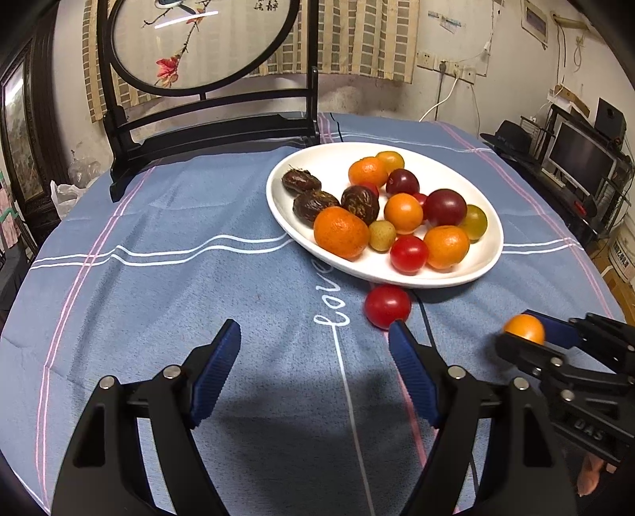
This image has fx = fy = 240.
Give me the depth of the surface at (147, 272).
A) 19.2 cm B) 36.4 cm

A

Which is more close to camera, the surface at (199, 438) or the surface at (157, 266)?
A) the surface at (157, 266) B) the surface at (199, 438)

B

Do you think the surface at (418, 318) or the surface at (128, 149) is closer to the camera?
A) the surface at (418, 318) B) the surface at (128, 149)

A

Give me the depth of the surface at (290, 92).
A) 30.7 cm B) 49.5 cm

A

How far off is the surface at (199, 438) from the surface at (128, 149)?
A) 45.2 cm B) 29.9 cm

A

